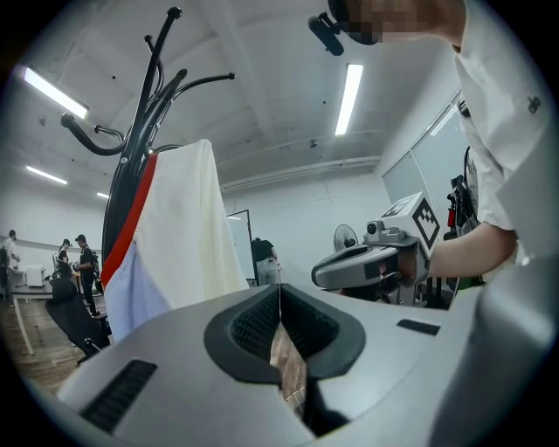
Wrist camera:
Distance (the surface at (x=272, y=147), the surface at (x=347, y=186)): 2.12 metres
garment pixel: (x=189, y=236)
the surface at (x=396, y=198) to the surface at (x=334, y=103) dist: 2.49 metres
